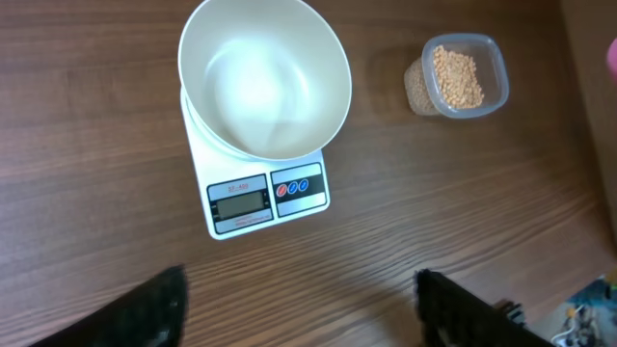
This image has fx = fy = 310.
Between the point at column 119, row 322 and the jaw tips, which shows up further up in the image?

The jaw tips

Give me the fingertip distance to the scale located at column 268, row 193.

About 27.2 centimeters

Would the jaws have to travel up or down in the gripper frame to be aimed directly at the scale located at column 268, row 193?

Down

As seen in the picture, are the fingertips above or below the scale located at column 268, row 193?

Below

